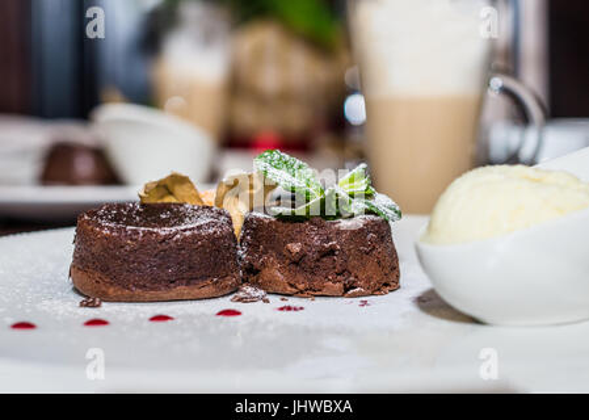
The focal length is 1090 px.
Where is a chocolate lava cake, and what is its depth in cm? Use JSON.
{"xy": [155, 252], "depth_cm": 44.0}
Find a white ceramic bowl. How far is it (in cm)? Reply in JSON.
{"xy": [152, 143], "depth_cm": 77.9}
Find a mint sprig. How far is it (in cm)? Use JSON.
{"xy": [320, 198], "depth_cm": 45.6}
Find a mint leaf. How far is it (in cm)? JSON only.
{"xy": [289, 173], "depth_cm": 44.9}
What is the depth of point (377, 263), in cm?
46.4
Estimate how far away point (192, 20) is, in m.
0.920
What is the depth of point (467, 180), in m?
0.419
